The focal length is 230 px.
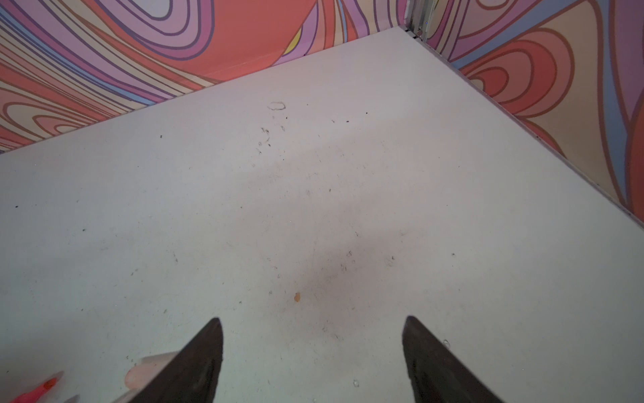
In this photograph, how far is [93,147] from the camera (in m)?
0.369

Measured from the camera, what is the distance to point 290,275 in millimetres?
223

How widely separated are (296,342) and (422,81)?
1.217 ft

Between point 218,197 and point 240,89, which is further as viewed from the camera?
point 240,89

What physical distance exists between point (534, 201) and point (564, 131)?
0.147 m

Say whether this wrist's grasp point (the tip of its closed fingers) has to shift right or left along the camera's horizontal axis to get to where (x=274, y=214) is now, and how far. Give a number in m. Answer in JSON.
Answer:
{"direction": "left", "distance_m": 0.039}

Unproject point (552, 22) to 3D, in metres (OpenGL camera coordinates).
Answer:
(0.293, 0.200, -0.271)

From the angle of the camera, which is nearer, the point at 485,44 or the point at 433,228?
the point at 433,228

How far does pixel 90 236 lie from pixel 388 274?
35.3cm

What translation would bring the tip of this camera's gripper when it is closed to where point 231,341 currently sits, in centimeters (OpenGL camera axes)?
(-6.8, -6.7, -10.7)

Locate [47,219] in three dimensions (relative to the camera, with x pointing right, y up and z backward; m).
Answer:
(-0.352, -0.023, -0.303)

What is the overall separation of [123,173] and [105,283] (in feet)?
0.512

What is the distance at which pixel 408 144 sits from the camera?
0.286 metres

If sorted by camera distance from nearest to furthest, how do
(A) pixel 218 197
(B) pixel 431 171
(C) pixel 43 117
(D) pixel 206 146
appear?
1. (B) pixel 431 171
2. (A) pixel 218 197
3. (D) pixel 206 146
4. (C) pixel 43 117

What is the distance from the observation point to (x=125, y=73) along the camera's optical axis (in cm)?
39.5

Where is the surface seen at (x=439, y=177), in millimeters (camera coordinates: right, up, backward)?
(149, 25, -256)

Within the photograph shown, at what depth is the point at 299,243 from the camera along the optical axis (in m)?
0.239

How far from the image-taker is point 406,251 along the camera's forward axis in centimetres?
22.0

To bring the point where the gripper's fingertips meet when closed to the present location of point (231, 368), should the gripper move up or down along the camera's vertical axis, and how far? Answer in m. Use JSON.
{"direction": "down", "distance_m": 0.083}

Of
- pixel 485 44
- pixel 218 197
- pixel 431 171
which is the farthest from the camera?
pixel 485 44

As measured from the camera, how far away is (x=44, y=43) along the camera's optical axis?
0.340 metres

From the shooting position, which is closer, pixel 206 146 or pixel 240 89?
pixel 206 146

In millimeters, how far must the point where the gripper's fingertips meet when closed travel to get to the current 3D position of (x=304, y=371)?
119

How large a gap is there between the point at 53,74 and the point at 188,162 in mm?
289

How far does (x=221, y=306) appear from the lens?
217 mm

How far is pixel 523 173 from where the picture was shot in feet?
0.803

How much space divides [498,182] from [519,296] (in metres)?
0.112
